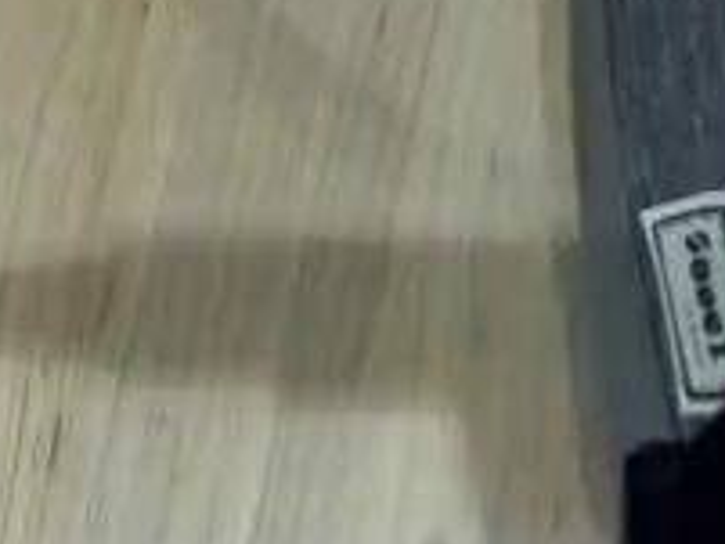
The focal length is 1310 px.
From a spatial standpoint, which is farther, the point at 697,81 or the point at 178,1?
the point at 178,1

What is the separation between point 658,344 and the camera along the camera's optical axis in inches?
8.04

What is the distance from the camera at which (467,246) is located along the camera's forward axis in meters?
0.266

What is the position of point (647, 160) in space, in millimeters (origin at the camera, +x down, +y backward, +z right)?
(-18, -204, 45)

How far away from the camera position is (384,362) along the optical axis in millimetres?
265

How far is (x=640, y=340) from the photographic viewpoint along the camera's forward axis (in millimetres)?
208

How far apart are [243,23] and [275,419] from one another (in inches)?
3.15

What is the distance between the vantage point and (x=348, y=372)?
0.265 meters

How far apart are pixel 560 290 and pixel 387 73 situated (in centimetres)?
5.6

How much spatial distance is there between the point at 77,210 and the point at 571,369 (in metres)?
0.102

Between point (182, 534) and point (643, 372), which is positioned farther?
point (182, 534)

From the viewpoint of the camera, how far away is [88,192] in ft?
0.894

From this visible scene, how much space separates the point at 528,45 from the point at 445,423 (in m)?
0.079

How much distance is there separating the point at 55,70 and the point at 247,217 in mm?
48

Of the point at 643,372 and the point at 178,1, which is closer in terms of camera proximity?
the point at 643,372

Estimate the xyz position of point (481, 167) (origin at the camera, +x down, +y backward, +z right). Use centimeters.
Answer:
(-2.1, -26.8, 2.4)

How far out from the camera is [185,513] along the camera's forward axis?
0.869 feet

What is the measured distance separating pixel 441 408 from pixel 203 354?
4.8cm

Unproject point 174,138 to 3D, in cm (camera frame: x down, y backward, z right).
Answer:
(-2.7, -27.3, -3.6)

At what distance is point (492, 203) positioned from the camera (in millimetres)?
267

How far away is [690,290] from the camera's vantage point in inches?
7.84
